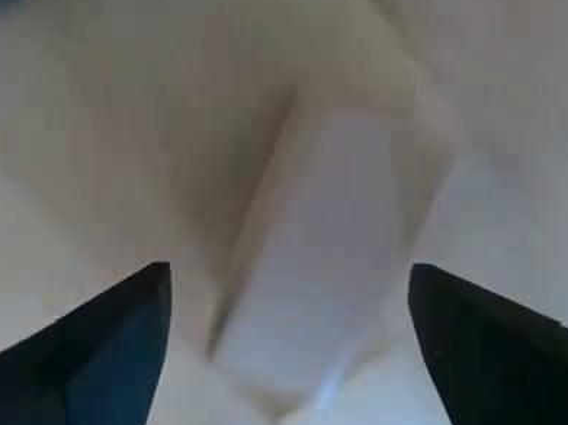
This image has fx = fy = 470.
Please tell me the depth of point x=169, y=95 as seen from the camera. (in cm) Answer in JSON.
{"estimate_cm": 11.1}
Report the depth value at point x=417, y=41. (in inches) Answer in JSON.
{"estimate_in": 4.2}
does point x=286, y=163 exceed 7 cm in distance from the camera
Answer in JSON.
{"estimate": true}
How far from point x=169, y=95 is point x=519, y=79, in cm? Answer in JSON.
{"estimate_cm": 8.1}
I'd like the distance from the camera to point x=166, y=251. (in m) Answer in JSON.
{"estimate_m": 0.126}
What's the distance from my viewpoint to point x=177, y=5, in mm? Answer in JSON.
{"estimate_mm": 103}
